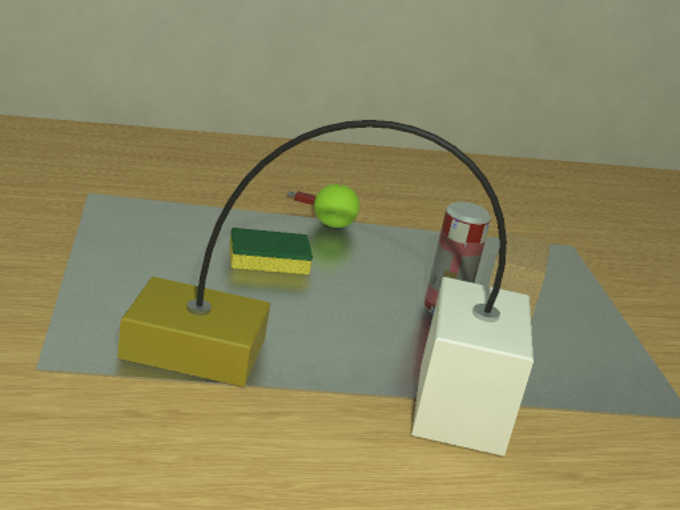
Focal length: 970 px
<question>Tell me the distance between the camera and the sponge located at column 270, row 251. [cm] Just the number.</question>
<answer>117.6</answer>
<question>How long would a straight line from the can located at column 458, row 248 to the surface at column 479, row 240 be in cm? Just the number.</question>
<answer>2.6</answer>
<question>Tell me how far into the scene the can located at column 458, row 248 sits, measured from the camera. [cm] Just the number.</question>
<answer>110.7</answer>
